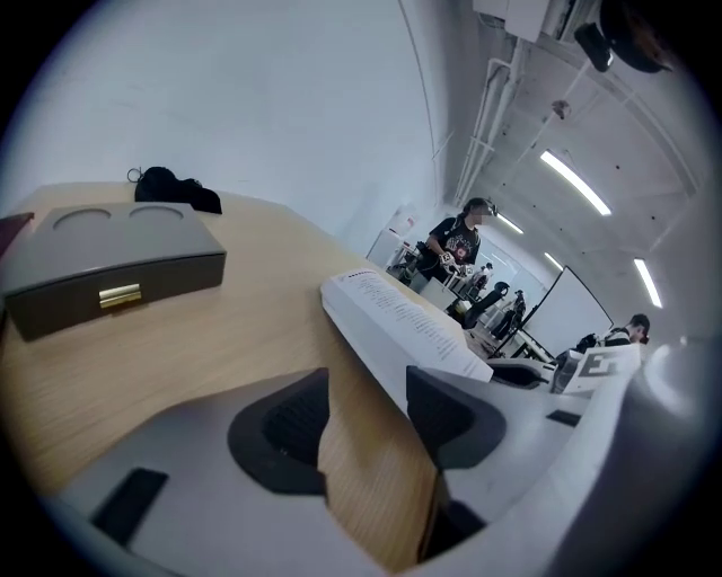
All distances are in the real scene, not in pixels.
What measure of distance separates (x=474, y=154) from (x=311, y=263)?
3274 millimetres

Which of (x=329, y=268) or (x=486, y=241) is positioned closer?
(x=329, y=268)

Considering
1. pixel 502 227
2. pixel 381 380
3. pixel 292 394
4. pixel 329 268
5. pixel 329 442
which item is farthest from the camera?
pixel 502 227

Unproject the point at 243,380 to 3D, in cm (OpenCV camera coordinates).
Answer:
(-10.2, 8.0, 11.6)

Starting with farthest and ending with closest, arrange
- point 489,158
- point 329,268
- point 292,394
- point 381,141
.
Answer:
point 489,158, point 381,141, point 329,268, point 292,394

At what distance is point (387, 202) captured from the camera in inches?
70.94

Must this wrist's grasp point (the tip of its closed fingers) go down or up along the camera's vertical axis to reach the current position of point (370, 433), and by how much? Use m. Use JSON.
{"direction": "down", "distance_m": 0.085}

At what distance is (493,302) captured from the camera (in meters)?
1.96

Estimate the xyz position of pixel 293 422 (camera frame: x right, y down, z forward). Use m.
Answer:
(-0.029, 0.057, 0.057)

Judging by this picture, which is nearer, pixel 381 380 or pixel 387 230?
pixel 381 380

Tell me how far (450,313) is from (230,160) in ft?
8.52

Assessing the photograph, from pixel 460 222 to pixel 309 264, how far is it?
1506 millimetres

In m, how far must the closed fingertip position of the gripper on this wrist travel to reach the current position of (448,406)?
0.06

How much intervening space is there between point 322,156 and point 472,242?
1384 mm

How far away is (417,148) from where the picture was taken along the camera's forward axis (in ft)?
4.92

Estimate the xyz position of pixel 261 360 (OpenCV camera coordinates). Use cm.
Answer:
(-9.8, 7.1, 14.2)

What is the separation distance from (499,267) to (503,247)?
60.7 cm

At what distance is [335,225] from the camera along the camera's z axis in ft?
4.36

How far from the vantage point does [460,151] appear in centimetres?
264.6

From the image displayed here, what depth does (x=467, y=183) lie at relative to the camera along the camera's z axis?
10.078ft

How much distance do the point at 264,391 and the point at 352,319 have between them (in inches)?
6.50

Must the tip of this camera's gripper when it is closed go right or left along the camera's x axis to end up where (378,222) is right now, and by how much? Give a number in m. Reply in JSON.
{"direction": "right", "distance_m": 0.172}

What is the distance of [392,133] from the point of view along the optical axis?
105.3cm

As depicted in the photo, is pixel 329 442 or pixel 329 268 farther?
pixel 329 268

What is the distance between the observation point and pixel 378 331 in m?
0.20

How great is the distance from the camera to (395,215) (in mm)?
2188

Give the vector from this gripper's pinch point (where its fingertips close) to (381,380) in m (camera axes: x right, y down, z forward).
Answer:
(0.012, 0.047, 0.058)
